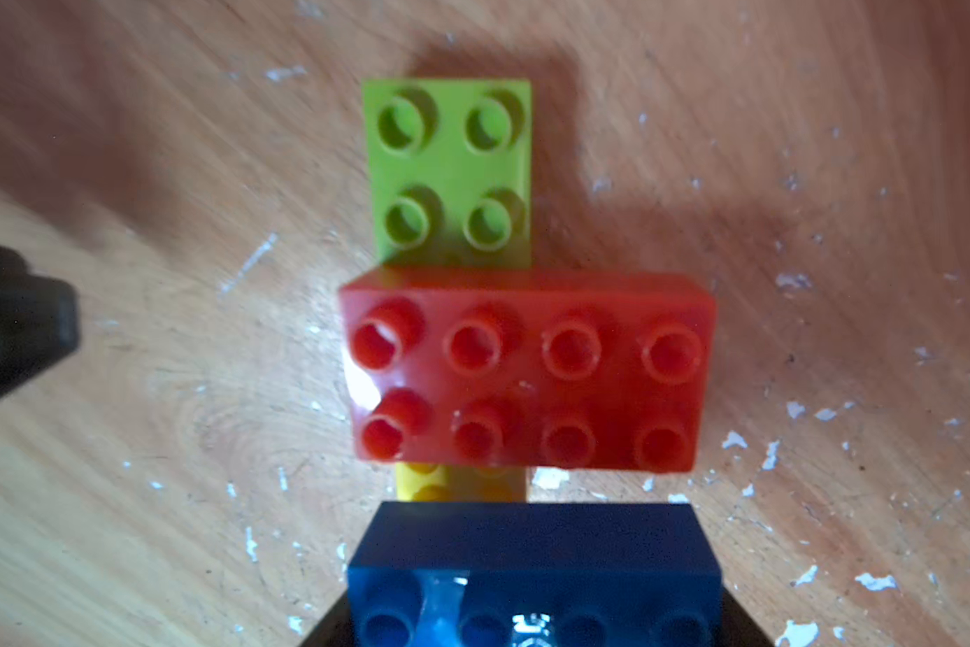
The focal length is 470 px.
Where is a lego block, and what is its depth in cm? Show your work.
Location: (530, 612)
Edge pixels: (353, 618), (718, 621)
Span in the image = sqrt((718 - 353)**2 + (621 - 618)**2) = 365 px
Real span ~ 6.1 cm
Depth = focal length * real span / span in the image = 470 * 6.1 / 365 = 7.9 cm
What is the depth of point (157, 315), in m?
0.12
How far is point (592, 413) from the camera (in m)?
0.09
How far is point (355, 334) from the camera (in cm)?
7.9
